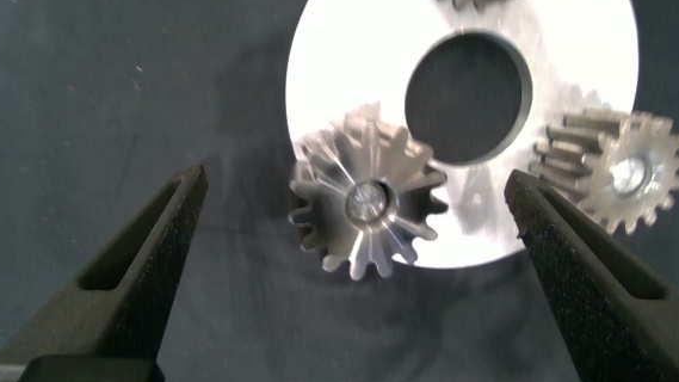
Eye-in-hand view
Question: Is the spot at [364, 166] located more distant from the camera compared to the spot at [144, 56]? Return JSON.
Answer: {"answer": false}

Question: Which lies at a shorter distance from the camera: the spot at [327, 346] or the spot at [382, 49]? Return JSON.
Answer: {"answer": "spot at [382, 49]"}

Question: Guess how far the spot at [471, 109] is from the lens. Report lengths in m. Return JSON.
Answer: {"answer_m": 0.159}

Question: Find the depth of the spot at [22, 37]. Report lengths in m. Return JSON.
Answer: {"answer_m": 0.127}

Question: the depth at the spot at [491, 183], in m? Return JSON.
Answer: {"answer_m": 0.163}

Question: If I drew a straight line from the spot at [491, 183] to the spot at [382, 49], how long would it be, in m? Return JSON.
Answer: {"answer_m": 0.071}

